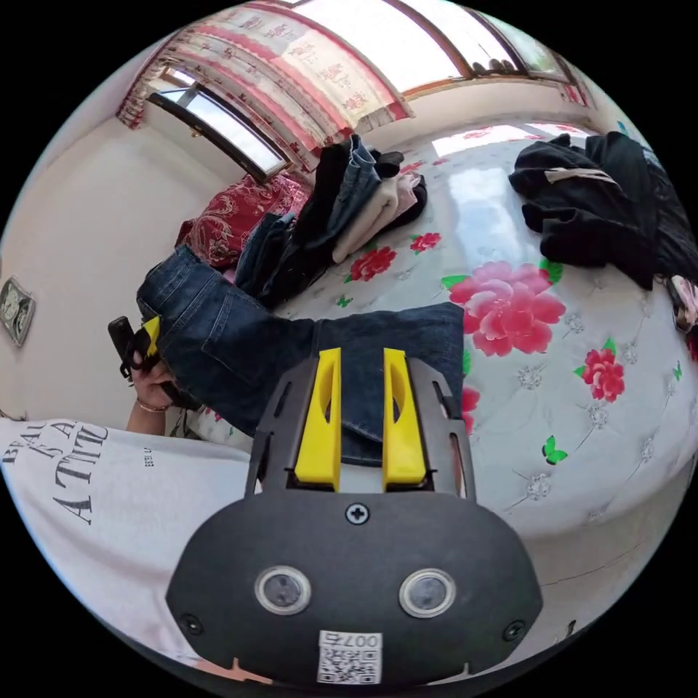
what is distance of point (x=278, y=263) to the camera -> 27.9 inches, roughly.
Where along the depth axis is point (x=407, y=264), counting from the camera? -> Looks like 19.4 inches.
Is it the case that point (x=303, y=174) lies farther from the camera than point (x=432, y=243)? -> yes
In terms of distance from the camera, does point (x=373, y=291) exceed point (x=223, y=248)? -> no
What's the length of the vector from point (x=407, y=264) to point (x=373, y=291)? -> Somewhere around 4.6 inches.
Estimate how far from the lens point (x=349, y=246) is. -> Maybe 24.7 inches.
